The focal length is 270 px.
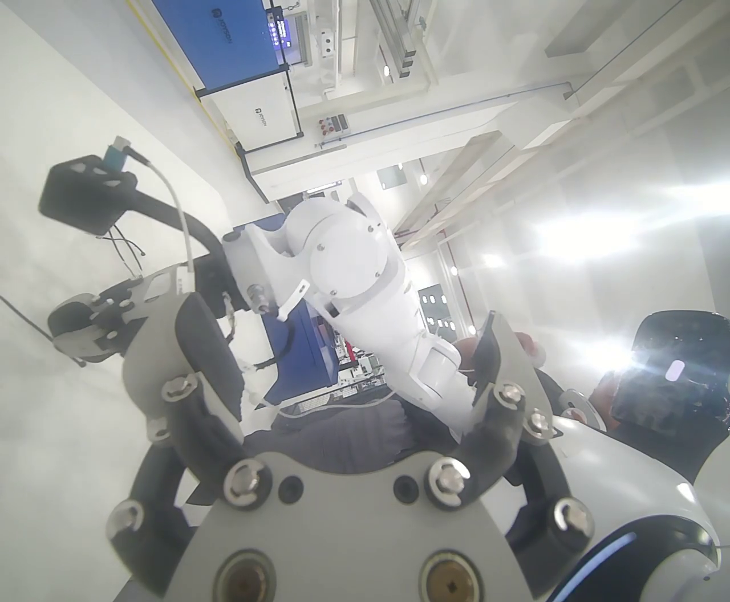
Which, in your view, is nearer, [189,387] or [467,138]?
[189,387]

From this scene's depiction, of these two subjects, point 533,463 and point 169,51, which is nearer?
point 533,463

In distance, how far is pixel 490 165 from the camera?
5448mm

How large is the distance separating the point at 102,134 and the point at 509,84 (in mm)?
5855

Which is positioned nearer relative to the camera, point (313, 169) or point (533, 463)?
point (533, 463)

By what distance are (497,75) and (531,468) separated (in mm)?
6017

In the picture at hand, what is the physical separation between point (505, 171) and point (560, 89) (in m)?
1.512

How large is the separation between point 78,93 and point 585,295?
6082mm

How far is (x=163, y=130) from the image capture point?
206.8 centimetres

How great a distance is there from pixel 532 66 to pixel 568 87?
705 millimetres

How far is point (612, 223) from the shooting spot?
407.7cm

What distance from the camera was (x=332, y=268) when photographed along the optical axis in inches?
9.27

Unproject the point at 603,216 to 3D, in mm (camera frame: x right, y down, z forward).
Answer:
(4011, -1356, 4180)

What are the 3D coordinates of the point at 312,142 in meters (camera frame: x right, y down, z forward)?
(-0.699, -2.660, 4.512)

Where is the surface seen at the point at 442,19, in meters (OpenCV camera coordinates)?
(1.391, -4.476, 4.017)

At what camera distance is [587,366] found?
4.586 meters

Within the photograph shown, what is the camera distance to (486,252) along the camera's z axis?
21.219 ft

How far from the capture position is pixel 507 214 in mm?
5874

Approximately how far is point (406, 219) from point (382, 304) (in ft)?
24.869

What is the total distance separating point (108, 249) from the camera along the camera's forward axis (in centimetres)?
32.6

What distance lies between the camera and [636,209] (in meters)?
3.751

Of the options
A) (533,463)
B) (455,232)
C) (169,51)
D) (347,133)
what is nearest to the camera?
(533,463)

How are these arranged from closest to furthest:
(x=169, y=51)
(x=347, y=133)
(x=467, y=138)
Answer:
1. (x=169, y=51)
2. (x=347, y=133)
3. (x=467, y=138)
